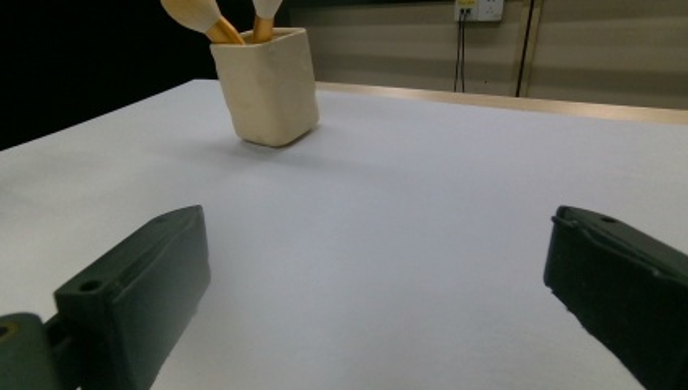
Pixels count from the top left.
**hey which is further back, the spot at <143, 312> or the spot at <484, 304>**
the spot at <484, 304>

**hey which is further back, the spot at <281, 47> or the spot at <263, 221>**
the spot at <281, 47>

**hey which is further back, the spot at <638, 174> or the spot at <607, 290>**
the spot at <638, 174>

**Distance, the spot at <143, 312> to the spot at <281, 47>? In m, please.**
0.32 metres

